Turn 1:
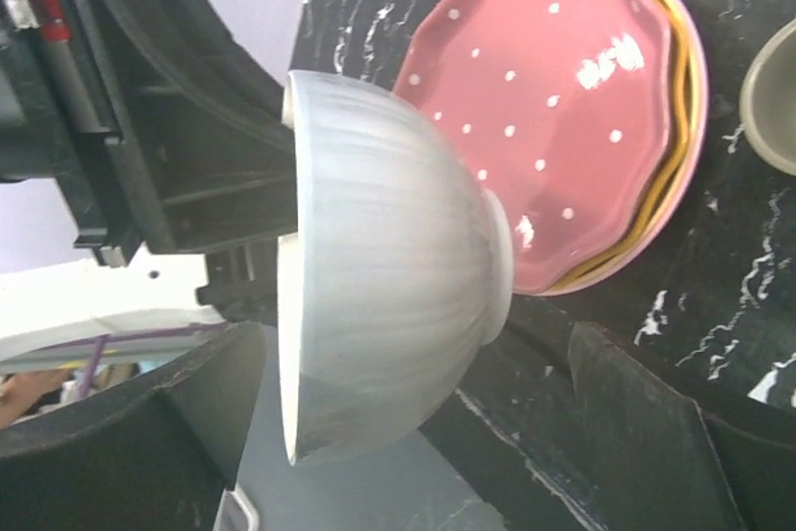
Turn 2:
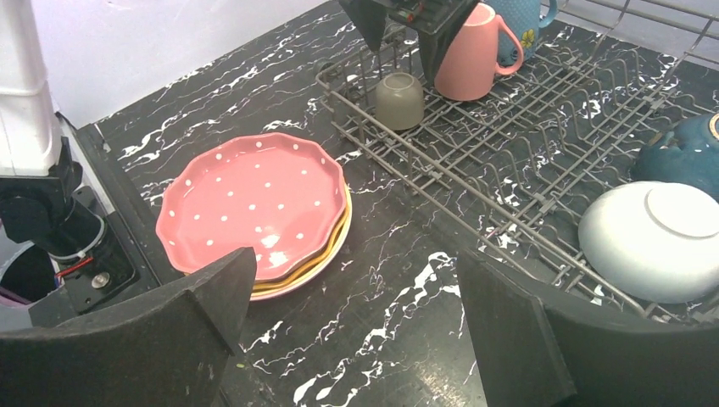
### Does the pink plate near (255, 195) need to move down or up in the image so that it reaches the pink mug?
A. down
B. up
B.

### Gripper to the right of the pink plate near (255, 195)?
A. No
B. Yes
B.

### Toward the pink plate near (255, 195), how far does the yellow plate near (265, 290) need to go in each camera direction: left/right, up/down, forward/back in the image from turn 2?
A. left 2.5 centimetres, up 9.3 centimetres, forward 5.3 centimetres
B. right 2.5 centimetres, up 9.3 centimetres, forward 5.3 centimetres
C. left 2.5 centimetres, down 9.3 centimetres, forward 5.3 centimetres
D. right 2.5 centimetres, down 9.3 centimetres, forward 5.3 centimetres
A.

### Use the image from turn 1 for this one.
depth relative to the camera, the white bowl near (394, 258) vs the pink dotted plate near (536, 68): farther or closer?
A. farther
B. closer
B.

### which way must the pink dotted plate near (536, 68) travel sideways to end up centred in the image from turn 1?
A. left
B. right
A.

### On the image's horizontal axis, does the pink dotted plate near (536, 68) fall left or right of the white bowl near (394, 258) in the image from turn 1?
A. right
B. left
A.

